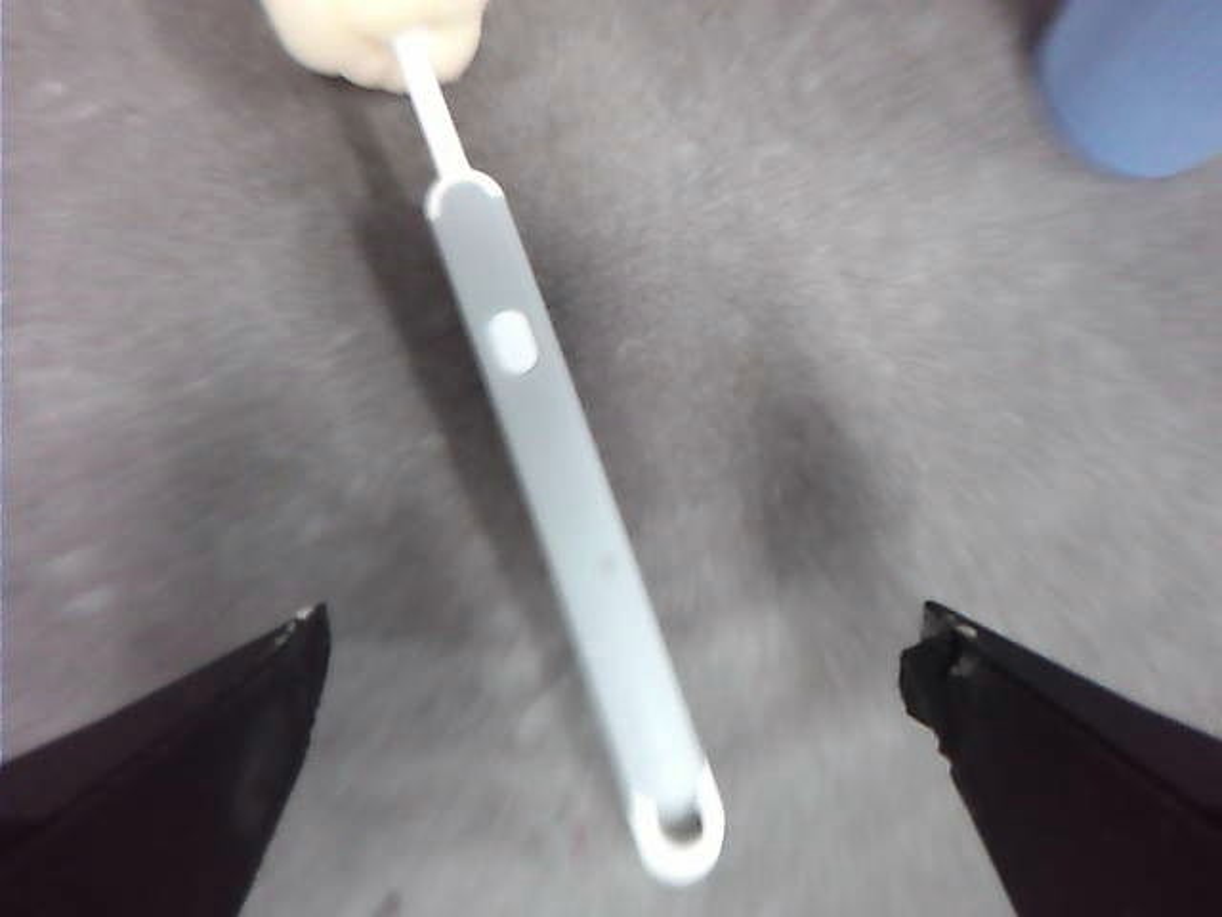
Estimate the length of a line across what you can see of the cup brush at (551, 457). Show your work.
Actual size ≈ 2.0 cm
Endpoints: (515, 469), (595, 443)
Size in pixels = √((595 - 515)² + (469 - 443)²) = 84 px
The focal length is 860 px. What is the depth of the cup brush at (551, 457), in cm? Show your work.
Distance = focal length × actual size / size in pixels = 860 × 2.0 / 84 = 20.5 cm
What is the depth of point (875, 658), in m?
0.212
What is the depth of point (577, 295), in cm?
22.6
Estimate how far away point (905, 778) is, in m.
0.206
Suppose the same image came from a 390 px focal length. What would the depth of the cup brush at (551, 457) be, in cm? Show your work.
Distance = focal length × actual size / size in pixels = 390 × 2.0 / 84 = 9.3 cm
